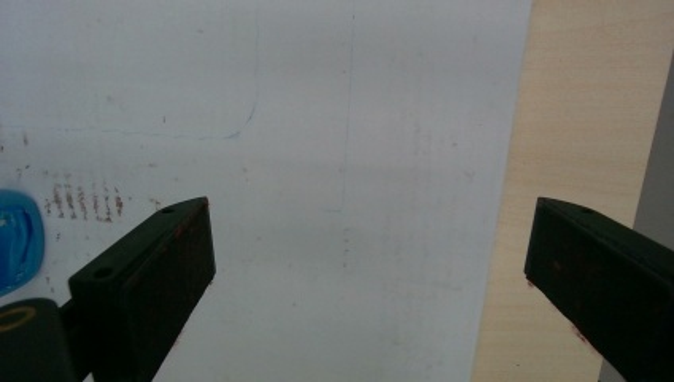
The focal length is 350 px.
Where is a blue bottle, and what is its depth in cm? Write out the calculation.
Pixel: (21, 229)
Edge pixels: (22, 194), (22, 285)
Span in pixels = 285 - 194 = 91 px
Actual span ≈ 7.9 cm
Depth = focal length * actual span / span in pixels = 350 * 7.9 / 91 = 30.4 cm
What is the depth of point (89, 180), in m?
0.303
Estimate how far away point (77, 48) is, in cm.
28.3
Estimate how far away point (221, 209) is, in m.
0.297
